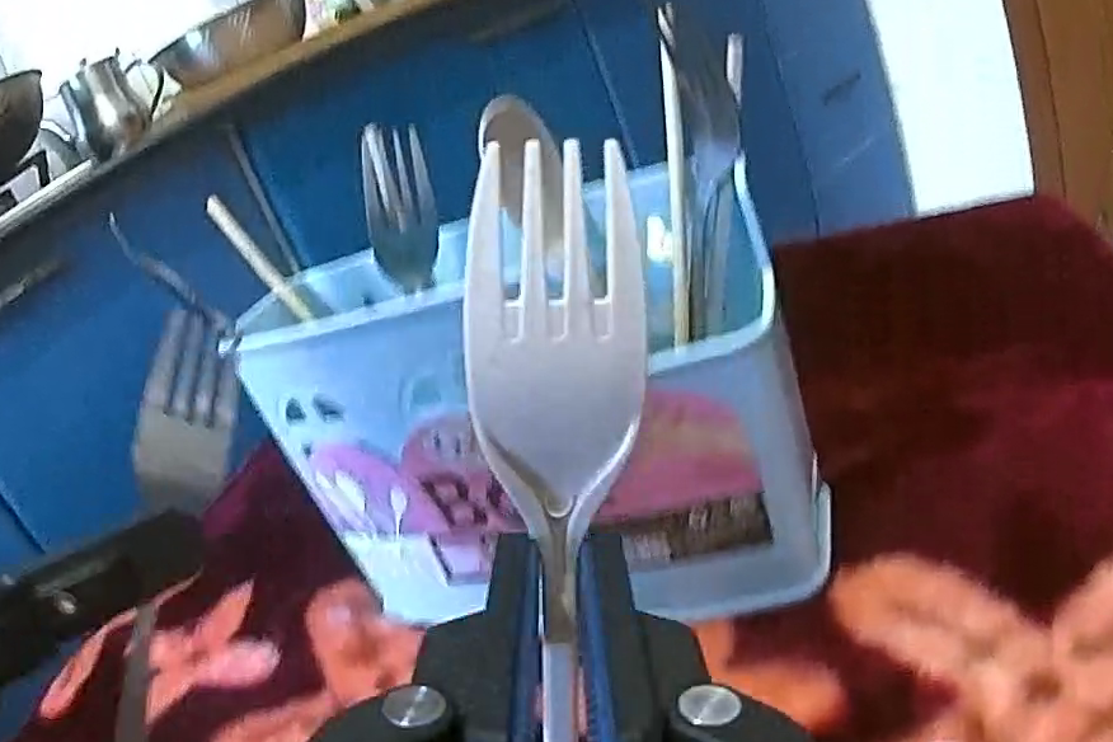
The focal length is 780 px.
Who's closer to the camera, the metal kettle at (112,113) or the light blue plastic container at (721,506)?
the light blue plastic container

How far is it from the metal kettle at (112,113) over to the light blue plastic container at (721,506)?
104.6 centimetres

